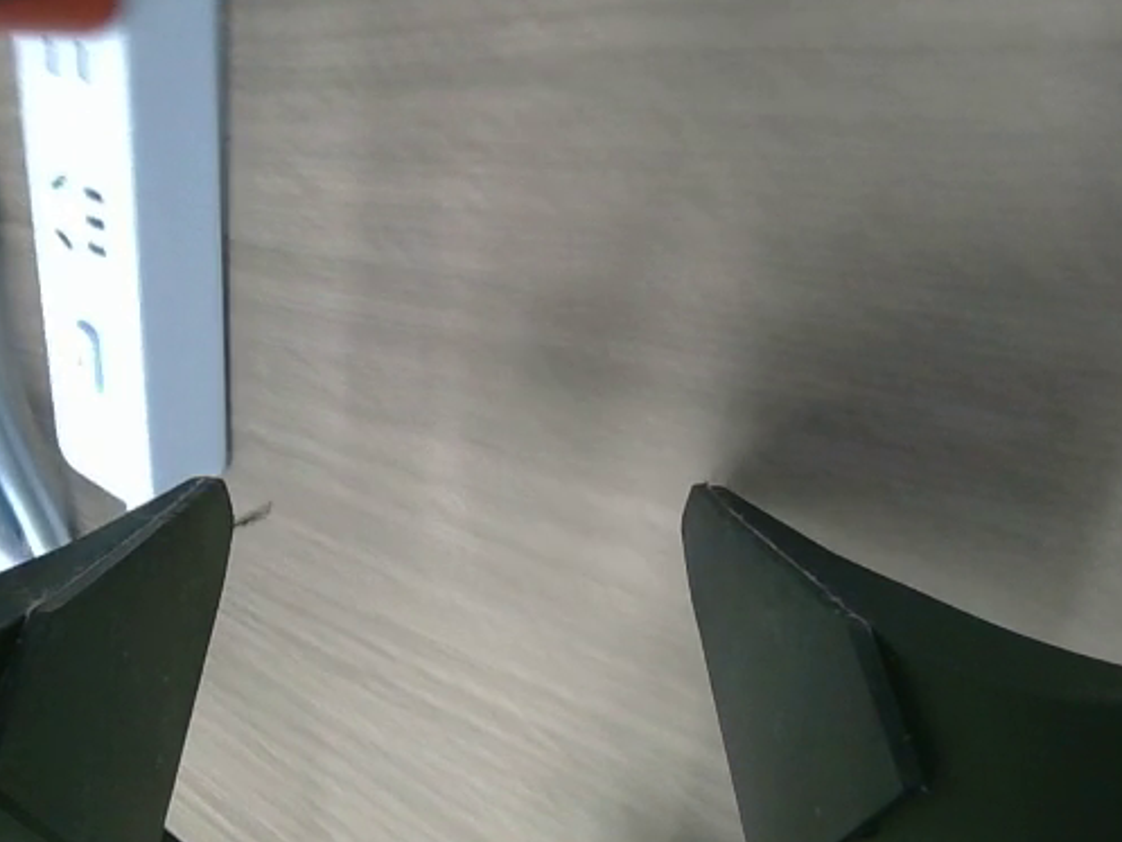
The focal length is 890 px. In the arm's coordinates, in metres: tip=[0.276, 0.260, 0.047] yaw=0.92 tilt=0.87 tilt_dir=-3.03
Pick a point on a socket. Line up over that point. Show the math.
Socket: pixel (120, 102)
Where the gripper would land: (560, 455)
Offset right in the image ≈ -0.094 m
Offset up in the image ≈ 0.066 m
Image right, in the arm's axes = (cos(yaw), sin(yaw)) = (cos(0.92), sin(0.92)) = (0.606, 0.796)
Image up, in the arm's axes = (-sin(yaw), cos(yaw)) = (-0.796, 0.606)
Move = offset right · image right + offset up · image up = -0.094 · (0.606, 0.796) + 0.066 · (-0.796, 0.606) = (-0.110, -0.035) m
Goal = tip + move = (0.276, 0.260) + (-0.110, -0.035) = (0.166, 0.225) m
Length of the move = √((-0.110)² + (-0.035)²) = 0.115 m
Lined up before moving (within 0.02 m)? 0.115 ≥ 0.02, so no
